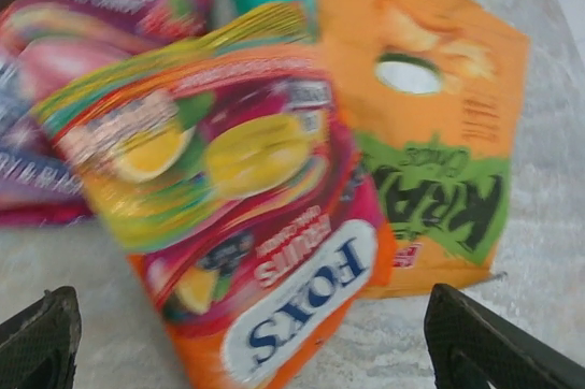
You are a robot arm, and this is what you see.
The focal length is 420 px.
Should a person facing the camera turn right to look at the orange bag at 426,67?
No.
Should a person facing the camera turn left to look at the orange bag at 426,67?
Yes.
